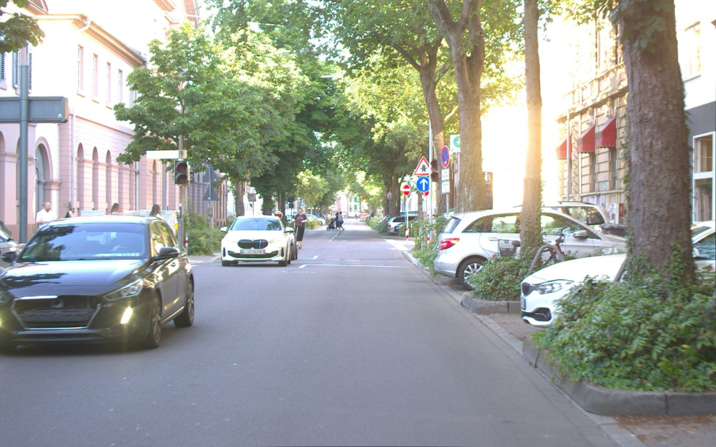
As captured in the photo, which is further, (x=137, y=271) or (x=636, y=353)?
(x=137, y=271)

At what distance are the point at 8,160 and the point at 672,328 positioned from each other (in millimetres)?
33736

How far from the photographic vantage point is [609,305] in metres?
10.9

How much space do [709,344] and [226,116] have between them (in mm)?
36454

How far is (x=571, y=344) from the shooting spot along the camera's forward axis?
10571 millimetres

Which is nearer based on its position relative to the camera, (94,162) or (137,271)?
(137,271)

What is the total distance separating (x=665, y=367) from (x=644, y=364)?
247 millimetres

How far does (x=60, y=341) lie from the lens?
524 inches

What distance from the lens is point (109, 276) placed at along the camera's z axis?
13.6 m

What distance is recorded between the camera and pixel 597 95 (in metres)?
46.5

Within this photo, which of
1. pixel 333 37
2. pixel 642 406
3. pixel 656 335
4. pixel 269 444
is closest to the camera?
pixel 269 444

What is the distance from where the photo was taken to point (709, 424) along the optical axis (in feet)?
28.9

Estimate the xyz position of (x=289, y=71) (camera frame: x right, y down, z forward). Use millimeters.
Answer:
(-3419, -7626, 66384)

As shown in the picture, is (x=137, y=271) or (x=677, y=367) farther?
(x=137, y=271)

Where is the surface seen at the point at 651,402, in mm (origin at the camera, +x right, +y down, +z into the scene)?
(2081, 1284, 8989)

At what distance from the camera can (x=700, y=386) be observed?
9.13m

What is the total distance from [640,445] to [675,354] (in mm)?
1399

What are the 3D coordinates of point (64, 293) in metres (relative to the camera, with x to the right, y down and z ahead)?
(-3.02, 0.77, 13.28)

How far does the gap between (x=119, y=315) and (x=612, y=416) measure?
5944mm

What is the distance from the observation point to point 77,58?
52.1 meters

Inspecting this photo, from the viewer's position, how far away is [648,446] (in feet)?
27.0

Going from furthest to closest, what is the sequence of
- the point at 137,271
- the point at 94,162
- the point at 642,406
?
the point at 94,162 → the point at 137,271 → the point at 642,406

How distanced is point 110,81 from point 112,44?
171cm
